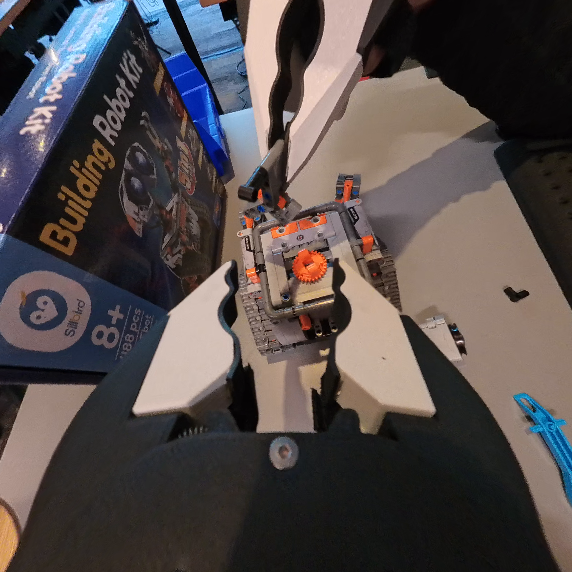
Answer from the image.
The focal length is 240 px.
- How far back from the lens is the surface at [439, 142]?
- 14.2 in
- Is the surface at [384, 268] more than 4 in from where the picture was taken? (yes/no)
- Yes
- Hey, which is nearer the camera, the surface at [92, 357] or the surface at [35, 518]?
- The surface at [35, 518]
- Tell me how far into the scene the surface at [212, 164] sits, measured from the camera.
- 14.7 in
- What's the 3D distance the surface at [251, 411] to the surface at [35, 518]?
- 9.7 in
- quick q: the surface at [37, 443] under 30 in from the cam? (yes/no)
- Yes
